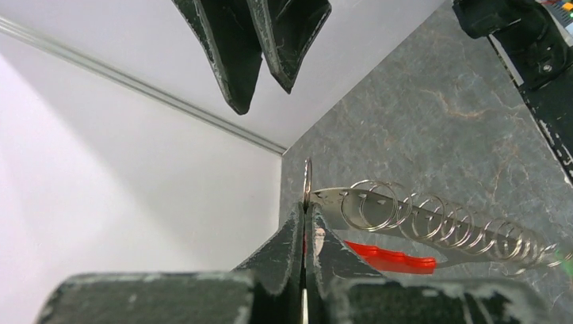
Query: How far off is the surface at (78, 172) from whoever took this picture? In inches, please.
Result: 32.4 in
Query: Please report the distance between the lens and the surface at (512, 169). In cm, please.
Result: 47.7 cm
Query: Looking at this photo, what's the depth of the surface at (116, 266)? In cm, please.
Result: 76.3 cm
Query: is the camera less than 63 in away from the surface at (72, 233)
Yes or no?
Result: Yes
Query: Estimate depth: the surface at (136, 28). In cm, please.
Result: 89.6 cm
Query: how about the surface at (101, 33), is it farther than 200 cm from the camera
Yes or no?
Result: No
